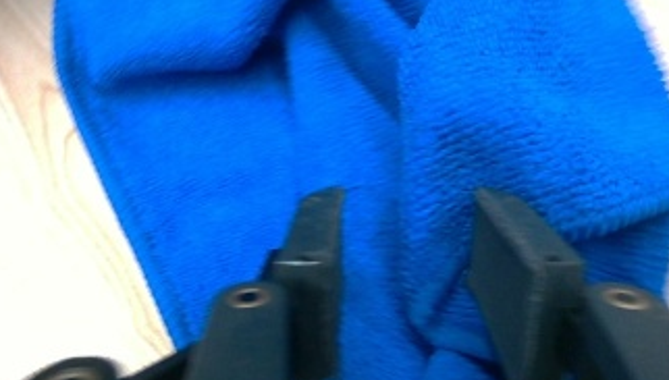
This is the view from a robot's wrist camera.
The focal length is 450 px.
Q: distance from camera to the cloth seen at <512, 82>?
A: 4.1 in.
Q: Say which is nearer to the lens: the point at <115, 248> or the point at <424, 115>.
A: The point at <424, 115>.
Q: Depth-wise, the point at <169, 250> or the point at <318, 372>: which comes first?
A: The point at <318, 372>.
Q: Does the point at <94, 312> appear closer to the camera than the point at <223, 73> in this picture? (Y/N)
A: Y.
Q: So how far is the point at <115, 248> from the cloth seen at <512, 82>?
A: 5.0 in.
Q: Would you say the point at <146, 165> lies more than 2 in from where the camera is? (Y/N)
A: Y.
